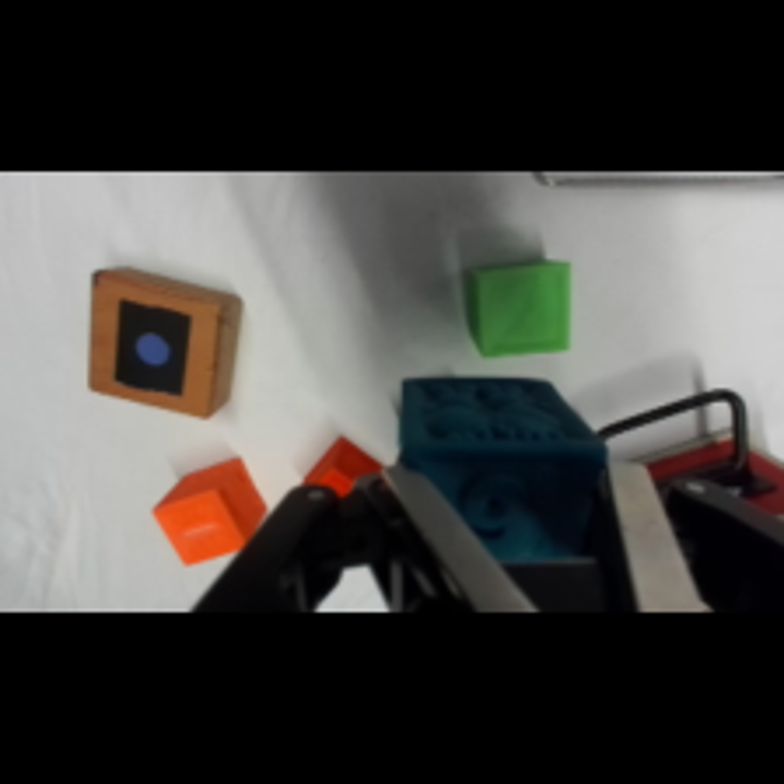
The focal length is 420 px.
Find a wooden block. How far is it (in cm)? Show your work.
Location: (159, 341)
Opposite edges: (146, 404), (175, 281)
Apparent size = √((175 - 146)² + (404 - 281)²) = 126 px
Physical size ≈ 9.0 cm
Distance from the camera = focal length × physical size / apparent size = 420 × 9.0 / 126 = 30.0 cm
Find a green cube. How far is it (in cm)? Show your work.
Location: (523, 309)
Opposite edges: (470, 309), (568, 309)
Apparent size = 568 - 470 = 98 px
Physical size ≈ 6.0 cm
Distance from the camera = focal length × physical size / apparent size = 420 × 6.0 / 98 = 25.7 cm
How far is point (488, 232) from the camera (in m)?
0.30
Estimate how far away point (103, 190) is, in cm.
29.6
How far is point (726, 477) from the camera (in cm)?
29.2
